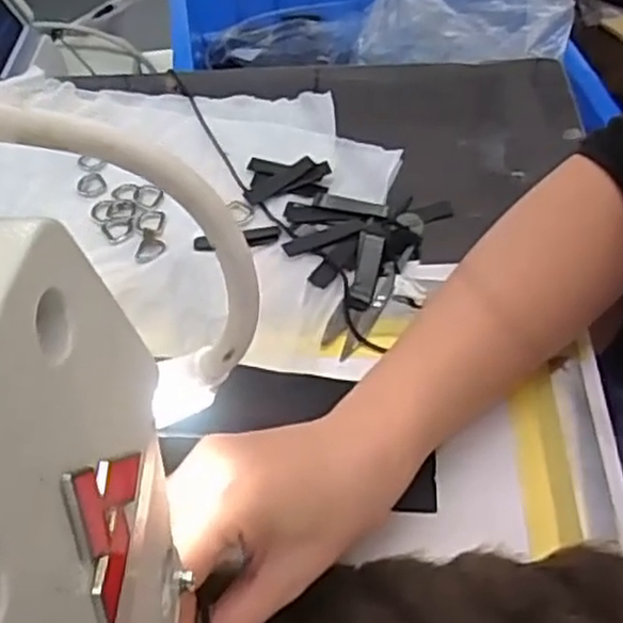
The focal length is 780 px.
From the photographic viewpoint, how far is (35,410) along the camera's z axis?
0.14 metres

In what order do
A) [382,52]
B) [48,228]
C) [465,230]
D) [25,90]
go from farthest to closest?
[382,52] > [25,90] > [465,230] > [48,228]

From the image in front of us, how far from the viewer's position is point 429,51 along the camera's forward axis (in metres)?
0.65

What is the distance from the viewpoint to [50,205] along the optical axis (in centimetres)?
49.2

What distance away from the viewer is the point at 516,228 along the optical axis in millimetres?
394

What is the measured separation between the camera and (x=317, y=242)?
0.46m

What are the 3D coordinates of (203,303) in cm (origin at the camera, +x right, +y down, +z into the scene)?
(-6.1, -0.6, 43.4)

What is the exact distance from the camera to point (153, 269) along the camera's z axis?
17.95 inches

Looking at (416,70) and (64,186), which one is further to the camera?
(416,70)

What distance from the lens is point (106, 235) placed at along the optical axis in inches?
18.89

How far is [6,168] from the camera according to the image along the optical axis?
51.1cm

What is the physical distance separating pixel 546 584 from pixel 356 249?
0.674 feet

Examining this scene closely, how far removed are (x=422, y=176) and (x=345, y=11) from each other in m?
0.58

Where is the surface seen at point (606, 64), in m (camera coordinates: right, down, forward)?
(0.286, -0.241, 0.740)

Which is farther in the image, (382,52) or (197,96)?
(382,52)

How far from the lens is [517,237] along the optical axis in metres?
0.39

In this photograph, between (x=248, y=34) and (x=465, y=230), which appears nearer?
(x=465, y=230)

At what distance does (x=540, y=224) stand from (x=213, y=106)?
0.870ft

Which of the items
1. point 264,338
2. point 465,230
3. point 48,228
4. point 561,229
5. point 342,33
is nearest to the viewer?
point 48,228

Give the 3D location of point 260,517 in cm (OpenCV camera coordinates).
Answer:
(-1.9, 7.5, 29.5)

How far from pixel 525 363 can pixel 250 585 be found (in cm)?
16.8

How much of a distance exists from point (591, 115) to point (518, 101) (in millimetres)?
187

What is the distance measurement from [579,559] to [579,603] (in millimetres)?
19
